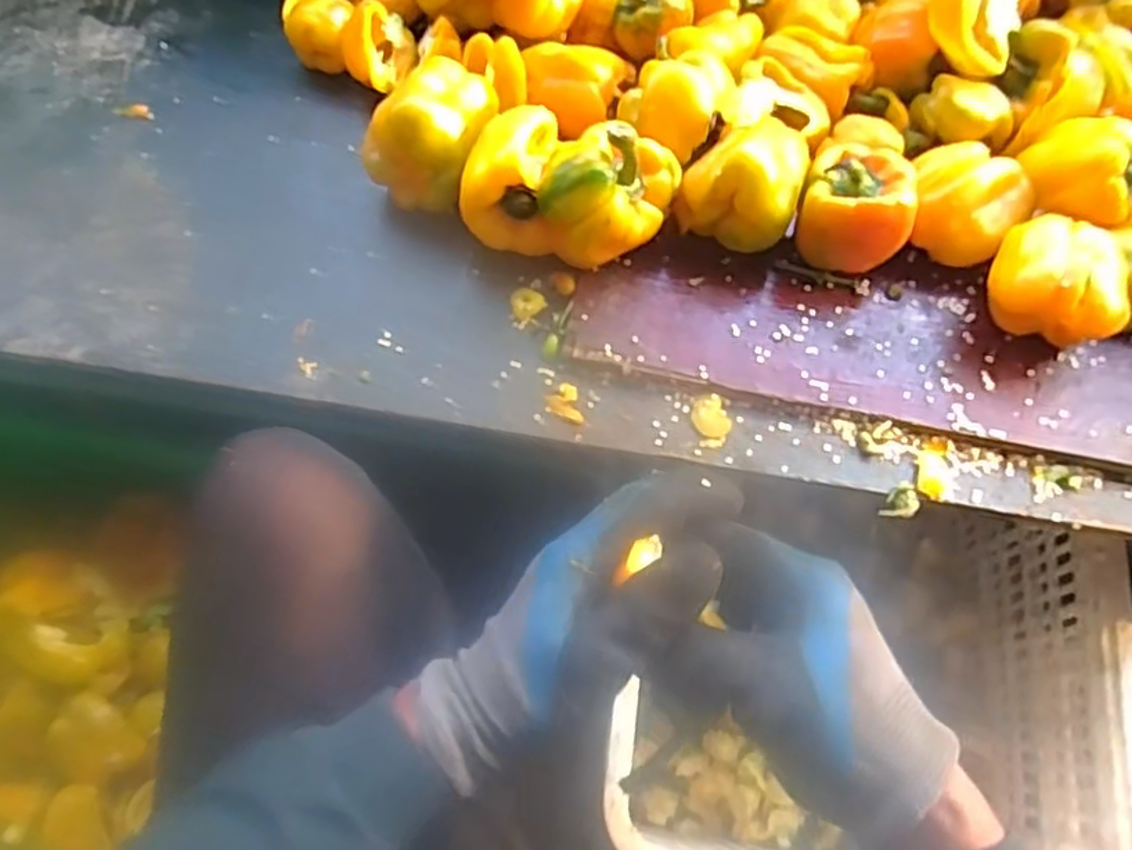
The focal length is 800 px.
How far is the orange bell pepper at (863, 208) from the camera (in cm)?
56.7
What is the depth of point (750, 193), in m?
0.536
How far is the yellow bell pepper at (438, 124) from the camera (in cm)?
60.1
